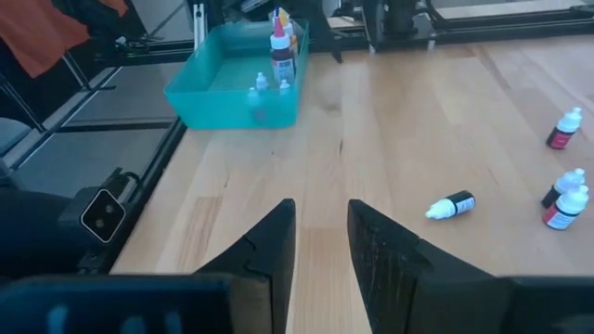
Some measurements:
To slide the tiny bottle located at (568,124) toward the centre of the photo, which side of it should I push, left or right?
right
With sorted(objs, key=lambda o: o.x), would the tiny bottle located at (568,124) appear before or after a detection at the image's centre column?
after
